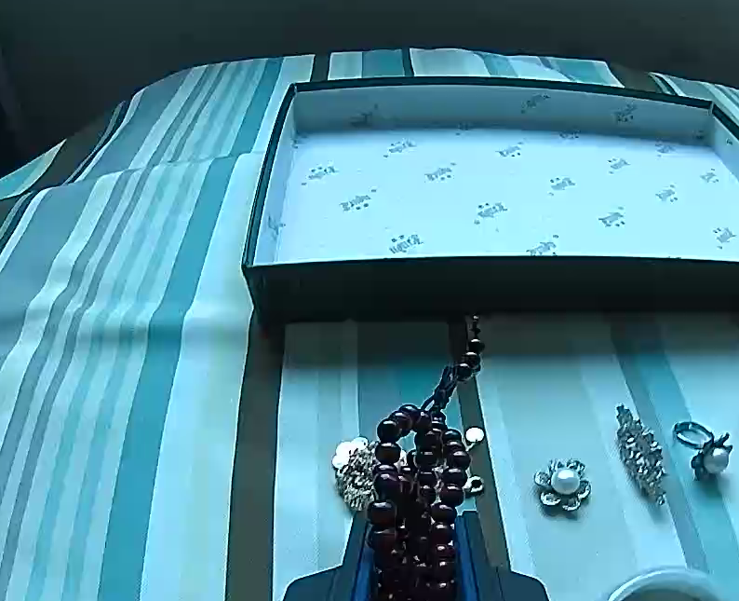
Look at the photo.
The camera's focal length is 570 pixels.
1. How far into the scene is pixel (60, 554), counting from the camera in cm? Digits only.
18.3
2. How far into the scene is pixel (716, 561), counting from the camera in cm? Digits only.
16.8
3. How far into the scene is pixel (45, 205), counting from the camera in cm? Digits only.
36.8
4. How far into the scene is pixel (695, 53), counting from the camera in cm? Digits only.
76.5
